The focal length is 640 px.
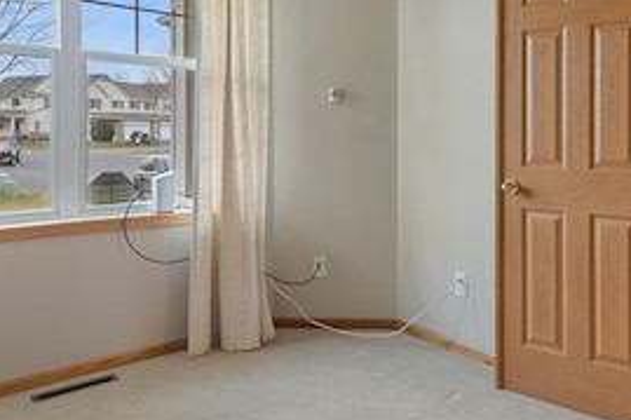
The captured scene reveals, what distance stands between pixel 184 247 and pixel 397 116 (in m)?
1.44

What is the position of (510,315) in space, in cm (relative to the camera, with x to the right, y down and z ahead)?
(91, 49, 286)

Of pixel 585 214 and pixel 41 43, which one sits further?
pixel 41 43

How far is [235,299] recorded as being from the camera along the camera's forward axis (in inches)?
144

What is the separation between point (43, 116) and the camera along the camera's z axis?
335cm

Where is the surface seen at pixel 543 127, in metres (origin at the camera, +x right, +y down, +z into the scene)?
(1.01, -0.36, 2.71)

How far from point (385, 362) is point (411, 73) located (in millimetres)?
1641

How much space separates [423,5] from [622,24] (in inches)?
54.8

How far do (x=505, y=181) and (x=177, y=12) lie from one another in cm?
209

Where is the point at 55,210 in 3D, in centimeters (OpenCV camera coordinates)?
(-124, 0, 338)

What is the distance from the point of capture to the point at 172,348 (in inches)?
144

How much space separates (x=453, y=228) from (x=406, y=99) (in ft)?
2.76

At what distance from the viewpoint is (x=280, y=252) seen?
156 inches

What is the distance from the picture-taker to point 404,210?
3788 millimetres

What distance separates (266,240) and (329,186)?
50 centimetres

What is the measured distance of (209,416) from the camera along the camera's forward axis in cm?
277

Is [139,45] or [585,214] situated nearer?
[585,214]

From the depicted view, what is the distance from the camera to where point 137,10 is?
142 inches

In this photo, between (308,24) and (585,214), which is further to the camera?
(308,24)

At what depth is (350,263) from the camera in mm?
3908

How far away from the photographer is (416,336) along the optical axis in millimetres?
3695
